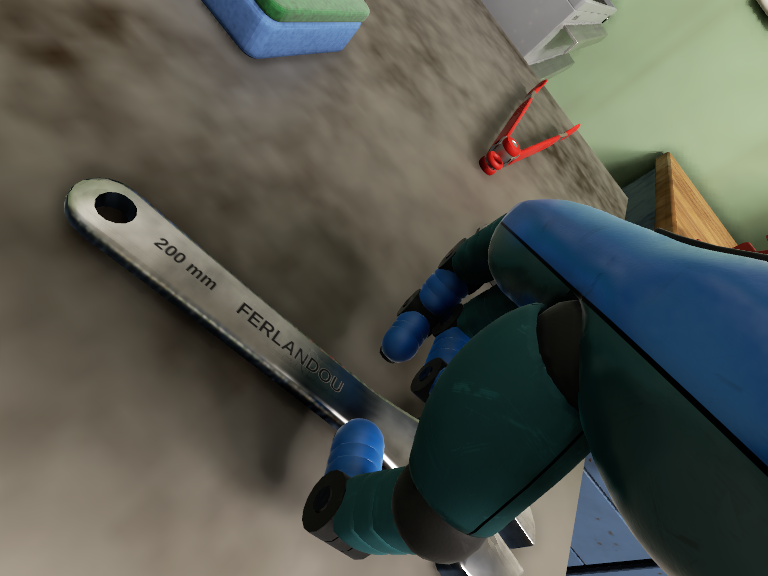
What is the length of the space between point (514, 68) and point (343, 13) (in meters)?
0.397

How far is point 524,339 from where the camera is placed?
0.274 ft

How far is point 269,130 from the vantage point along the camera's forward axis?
0.224 metres

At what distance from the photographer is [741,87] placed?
1181 millimetres

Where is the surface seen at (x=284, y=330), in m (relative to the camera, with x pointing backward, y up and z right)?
(-0.164, -0.015, -0.035)

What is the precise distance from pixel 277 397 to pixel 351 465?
0.140 feet

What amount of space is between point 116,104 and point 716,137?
1.490 m

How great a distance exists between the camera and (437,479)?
9.2cm

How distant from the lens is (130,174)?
0.164 meters

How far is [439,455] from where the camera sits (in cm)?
9.1

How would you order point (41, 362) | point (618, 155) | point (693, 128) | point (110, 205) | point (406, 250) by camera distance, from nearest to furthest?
point (41, 362) < point (110, 205) < point (406, 250) < point (693, 128) < point (618, 155)

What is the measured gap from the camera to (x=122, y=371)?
13.3 centimetres

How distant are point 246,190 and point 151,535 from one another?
0.129 meters

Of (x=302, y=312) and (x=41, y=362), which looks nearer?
(x=41, y=362)

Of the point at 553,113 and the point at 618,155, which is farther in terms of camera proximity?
the point at 618,155

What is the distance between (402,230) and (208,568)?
0.590 ft

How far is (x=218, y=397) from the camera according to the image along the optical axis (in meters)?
0.148

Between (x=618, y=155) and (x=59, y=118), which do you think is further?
(x=618, y=155)

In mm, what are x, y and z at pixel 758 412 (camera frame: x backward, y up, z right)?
(-51, -13, 40)

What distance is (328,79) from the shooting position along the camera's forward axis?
0.282 m

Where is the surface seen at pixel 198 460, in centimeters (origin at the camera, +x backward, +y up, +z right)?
(-13.5, -4.9, -5.3)

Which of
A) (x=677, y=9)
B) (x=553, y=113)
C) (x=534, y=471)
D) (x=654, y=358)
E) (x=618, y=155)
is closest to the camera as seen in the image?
(x=654, y=358)

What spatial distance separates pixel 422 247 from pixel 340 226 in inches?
2.26
